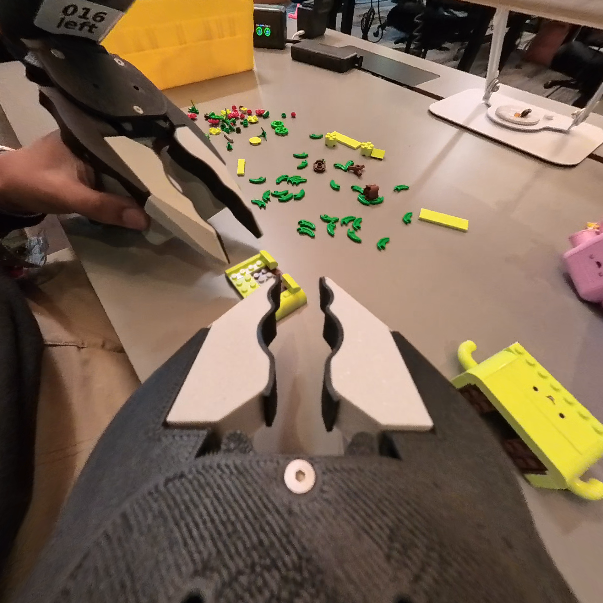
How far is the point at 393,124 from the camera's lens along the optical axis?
1.270ft

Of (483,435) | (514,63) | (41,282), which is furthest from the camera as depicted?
(514,63)

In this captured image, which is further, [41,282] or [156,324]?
[41,282]

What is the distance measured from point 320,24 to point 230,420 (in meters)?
0.907

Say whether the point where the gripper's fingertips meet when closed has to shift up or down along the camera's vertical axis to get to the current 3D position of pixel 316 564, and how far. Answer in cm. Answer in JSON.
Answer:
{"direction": "down", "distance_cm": 5.6}

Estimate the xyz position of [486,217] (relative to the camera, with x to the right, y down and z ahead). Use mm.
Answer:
(199, -90, 271)

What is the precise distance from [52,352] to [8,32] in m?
0.206

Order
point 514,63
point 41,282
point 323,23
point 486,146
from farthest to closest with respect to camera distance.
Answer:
point 514,63
point 323,23
point 486,146
point 41,282

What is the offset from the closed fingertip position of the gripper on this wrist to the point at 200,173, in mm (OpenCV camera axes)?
(-82, -90, 53)

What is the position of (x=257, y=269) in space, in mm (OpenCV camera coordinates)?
(-37, -27, 216)

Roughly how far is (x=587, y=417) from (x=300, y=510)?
0.592 ft

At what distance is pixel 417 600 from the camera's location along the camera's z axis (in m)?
0.037

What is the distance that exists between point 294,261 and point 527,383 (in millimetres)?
181

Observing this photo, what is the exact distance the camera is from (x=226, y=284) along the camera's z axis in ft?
0.699

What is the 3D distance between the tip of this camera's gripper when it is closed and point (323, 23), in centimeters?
82.6

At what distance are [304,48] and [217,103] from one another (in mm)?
257

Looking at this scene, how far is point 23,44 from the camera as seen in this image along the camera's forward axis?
0.468 ft

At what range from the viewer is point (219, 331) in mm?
92

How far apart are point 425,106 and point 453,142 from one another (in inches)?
4.66

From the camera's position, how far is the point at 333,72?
0.506m

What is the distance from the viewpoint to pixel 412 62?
55.3cm

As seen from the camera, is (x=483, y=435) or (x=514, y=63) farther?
(x=514, y=63)

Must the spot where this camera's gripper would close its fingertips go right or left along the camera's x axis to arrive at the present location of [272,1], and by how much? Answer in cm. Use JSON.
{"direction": "left", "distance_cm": 8.1}

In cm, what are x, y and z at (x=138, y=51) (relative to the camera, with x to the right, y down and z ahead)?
(-24.3, -37.3, 37.6)

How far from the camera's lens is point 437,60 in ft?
8.422

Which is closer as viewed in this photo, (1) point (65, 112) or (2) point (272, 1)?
(1) point (65, 112)

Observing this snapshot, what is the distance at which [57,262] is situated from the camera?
26.0cm
